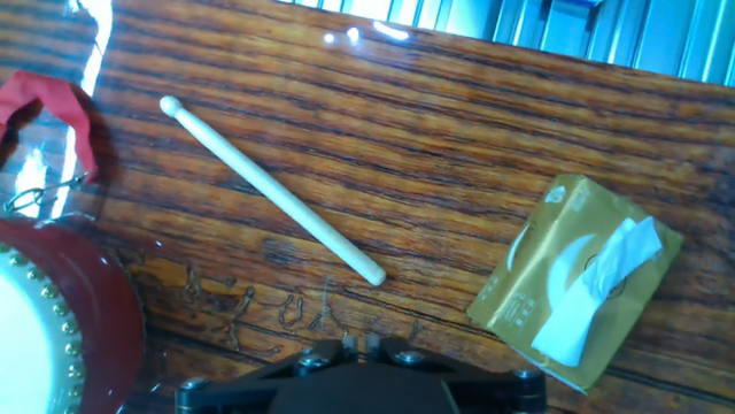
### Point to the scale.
Not in frame

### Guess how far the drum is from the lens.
346mm

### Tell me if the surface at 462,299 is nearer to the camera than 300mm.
No

